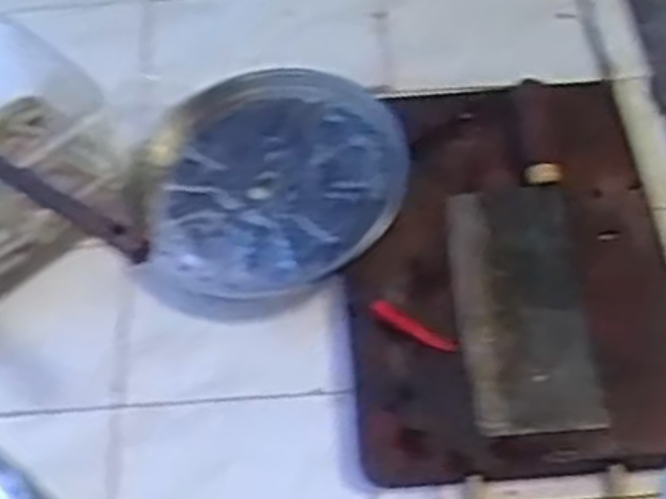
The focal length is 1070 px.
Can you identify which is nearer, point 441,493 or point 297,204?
point 441,493

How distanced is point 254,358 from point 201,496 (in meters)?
0.11

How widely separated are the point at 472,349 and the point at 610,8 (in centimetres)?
41.3

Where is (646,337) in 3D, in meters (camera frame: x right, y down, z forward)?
(0.228, 0.064, 0.781)

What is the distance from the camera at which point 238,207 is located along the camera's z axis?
0.87 metres

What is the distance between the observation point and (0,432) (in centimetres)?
76.4

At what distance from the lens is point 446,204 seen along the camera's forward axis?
0.83 meters

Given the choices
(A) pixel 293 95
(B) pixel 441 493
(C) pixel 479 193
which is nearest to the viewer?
(B) pixel 441 493

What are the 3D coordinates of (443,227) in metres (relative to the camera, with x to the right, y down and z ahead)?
(0.084, -0.017, 0.817)

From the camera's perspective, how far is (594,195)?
0.84 meters

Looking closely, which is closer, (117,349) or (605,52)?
(117,349)

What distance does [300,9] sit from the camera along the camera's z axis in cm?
101.0

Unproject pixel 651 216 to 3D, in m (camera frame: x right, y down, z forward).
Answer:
(0.248, -0.026, 0.836)

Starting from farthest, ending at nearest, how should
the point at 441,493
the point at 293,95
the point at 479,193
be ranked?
the point at 293,95
the point at 479,193
the point at 441,493

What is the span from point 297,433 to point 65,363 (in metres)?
0.18

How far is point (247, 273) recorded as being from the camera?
2.694ft

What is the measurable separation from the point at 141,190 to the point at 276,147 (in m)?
0.12

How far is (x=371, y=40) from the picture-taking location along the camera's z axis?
0.98 metres

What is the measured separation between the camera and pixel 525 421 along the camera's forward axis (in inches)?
28.99

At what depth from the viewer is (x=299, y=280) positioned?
0.81 m

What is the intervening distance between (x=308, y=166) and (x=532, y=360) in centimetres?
24.5

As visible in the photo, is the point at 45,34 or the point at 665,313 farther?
the point at 45,34

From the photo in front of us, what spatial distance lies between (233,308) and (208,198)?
0.366 feet
